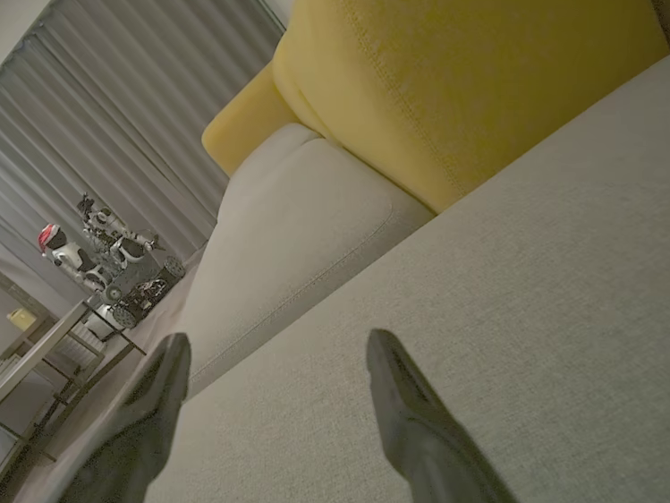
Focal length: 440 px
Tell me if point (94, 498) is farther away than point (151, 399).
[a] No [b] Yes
a

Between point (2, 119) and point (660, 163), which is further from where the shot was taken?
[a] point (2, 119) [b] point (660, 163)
a

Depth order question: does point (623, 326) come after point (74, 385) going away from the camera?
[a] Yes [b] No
b

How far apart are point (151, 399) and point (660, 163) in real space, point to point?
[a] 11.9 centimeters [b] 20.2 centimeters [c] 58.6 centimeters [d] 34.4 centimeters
d

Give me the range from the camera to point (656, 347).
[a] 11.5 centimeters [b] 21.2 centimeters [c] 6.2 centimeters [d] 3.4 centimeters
b

